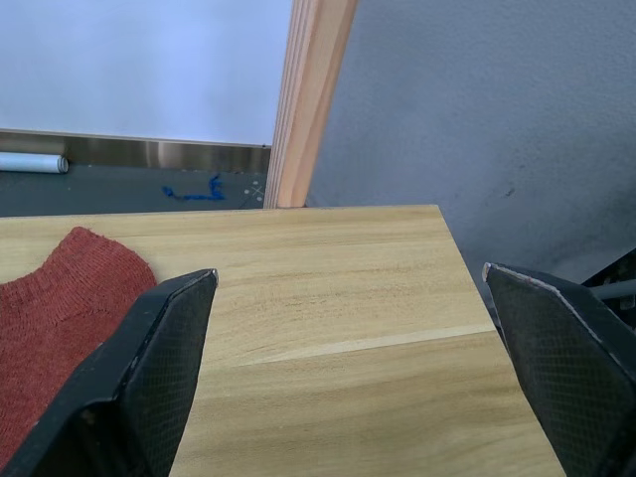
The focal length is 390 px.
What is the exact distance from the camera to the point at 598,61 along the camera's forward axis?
463 millimetres

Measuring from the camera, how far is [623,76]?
0.465 metres

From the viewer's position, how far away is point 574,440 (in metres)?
0.071

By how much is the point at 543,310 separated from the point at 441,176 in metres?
0.640

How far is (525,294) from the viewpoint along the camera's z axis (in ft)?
0.285

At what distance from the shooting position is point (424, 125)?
625 millimetres

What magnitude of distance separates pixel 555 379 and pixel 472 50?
0.547m

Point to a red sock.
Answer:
(59, 298)

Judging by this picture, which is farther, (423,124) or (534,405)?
(423,124)

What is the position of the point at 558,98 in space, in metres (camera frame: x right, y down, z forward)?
(0.322, -0.186, 0.512)

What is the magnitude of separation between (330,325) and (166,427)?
4.95 inches

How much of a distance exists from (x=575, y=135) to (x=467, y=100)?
0.517 feet

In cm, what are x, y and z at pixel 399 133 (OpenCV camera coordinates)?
(13.7, -17.5, 65.4)

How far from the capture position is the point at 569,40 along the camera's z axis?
18.17 inches

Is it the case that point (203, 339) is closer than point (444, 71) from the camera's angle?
Yes

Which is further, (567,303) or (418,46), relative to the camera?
(418,46)

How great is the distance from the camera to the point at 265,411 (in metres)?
0.163

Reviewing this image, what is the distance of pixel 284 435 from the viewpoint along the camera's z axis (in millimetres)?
158
